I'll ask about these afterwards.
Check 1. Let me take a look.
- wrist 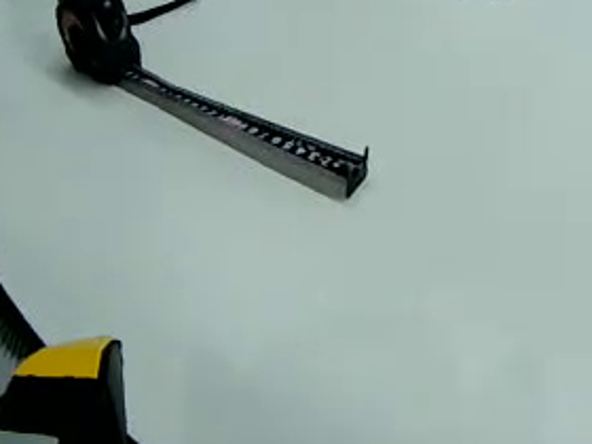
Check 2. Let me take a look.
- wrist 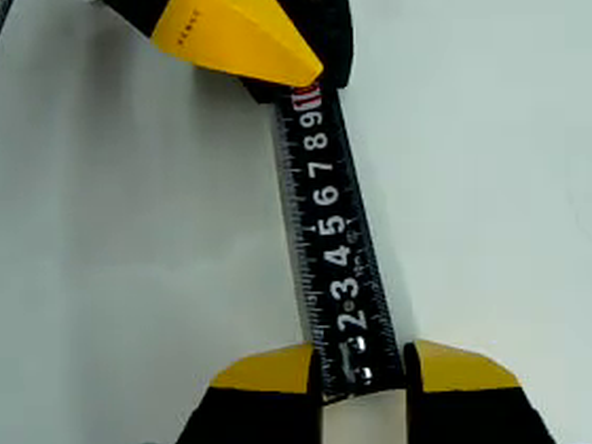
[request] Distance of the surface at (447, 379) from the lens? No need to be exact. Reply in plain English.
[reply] Close to 9 centimetres.
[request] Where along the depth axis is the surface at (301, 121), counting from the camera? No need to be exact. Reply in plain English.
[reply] About 15 centimetres from the camera.
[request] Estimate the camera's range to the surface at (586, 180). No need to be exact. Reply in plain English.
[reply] That's 13 centimetres.
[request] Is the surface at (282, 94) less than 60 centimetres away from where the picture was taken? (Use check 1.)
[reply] yes
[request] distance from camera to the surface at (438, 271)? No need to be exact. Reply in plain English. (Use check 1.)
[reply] I'd estimate 23 centimetres.
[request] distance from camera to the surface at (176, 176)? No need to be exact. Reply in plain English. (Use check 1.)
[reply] Somewhere near 29 centimetres.
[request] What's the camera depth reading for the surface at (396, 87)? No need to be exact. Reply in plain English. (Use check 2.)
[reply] About 16 centimetres from the camera.
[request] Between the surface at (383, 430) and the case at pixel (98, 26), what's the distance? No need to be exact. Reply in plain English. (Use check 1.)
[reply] It comes to 36 centimetres.
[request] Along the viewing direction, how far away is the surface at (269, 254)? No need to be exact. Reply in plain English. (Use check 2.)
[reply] 15 centimetres, roughly.
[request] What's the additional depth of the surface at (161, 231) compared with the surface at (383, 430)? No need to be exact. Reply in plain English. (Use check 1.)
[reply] 8 centimetres, approximately.
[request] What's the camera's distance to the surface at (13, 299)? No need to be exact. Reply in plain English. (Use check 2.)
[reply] 16 centimetres.
